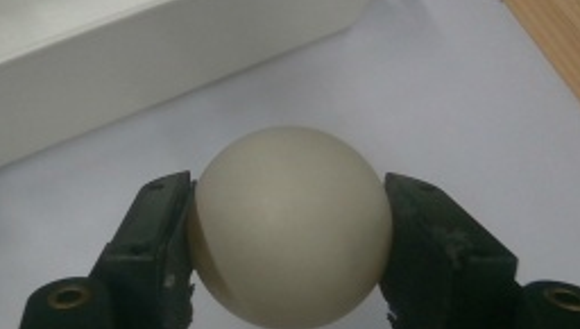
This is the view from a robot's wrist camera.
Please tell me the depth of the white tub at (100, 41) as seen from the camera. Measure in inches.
~7.6 inches

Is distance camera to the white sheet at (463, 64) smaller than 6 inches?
Nope

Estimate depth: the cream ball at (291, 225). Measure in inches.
~2.7 inches

